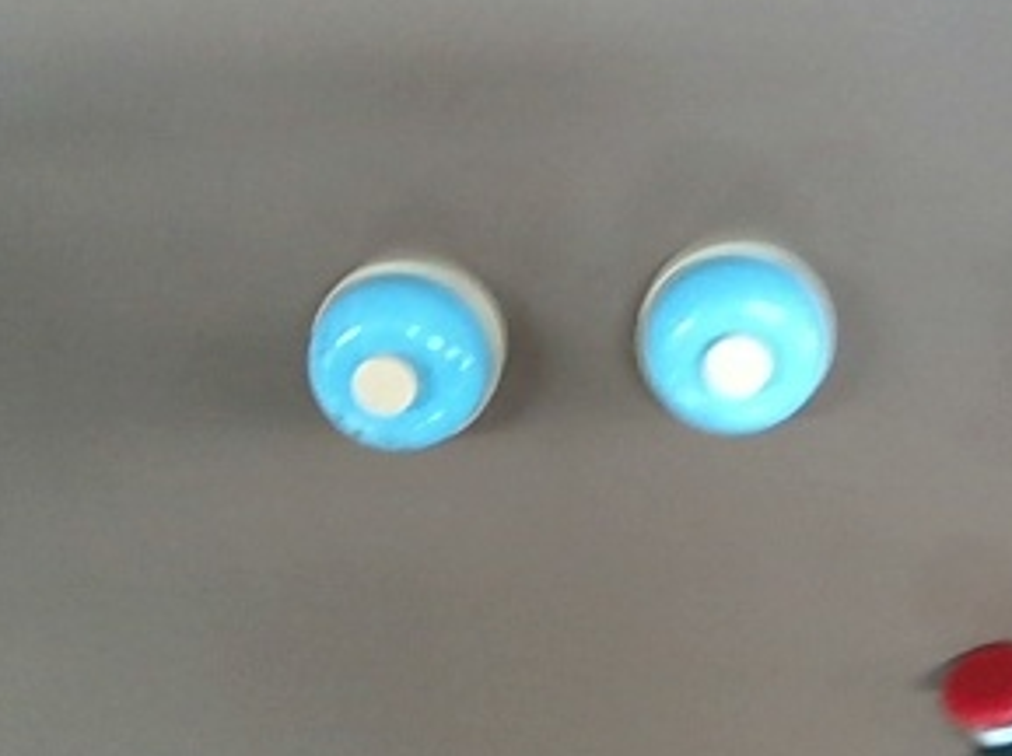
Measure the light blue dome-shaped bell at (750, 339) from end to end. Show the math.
True size ≈ 6.1 cm
Edge pixels: (639, 339), (835, 339)
Apparent size = 835 − 639 = 196 px
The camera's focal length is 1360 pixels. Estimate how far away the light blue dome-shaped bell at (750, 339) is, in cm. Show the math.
Distance from the camera = focal length × true size ÷ apparent size = 1360 × 6.1 ÷ 196 = 42.3 cm
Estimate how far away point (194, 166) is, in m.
0.45
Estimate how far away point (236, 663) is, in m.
0.50
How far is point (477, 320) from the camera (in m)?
0.43
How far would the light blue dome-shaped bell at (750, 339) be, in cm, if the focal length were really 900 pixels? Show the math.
Distance from the camera = focal length × true size ÷ apparent size = 900 × 6.1 ÷ 196 = 28.0 cm
